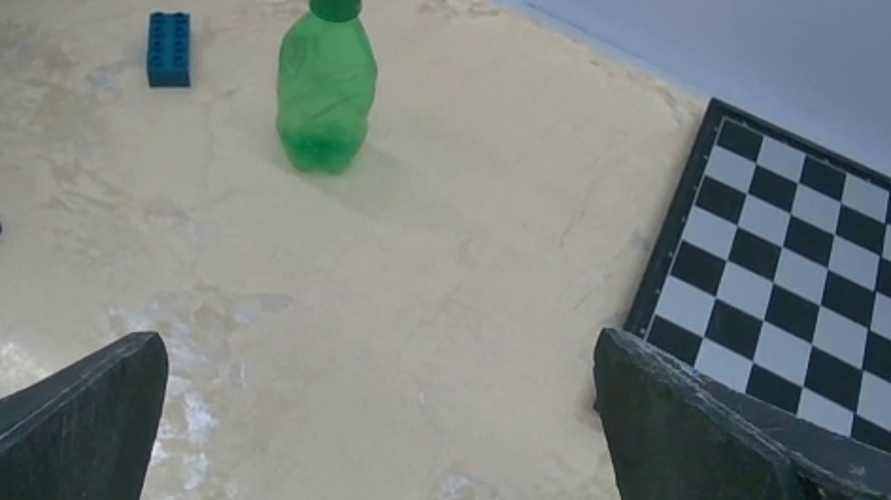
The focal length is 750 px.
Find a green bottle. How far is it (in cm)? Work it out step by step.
Location: (325, 59)
Endpoints: (280, 68), (376, 68)
Span in pixels = 376 - 280 = 96 px
True span ≈ 6.3 cm
Depth = focal length · true span / span in pixels = 750 · 6.3 / 96 = 49.2 cm
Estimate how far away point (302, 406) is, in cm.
45.9
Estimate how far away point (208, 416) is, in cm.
44.9
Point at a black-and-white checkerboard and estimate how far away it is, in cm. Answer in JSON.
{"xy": [808, 280], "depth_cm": 53.5}
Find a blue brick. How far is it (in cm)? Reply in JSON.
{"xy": [167, 29], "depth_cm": 58.3}
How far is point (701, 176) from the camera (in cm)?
57.4
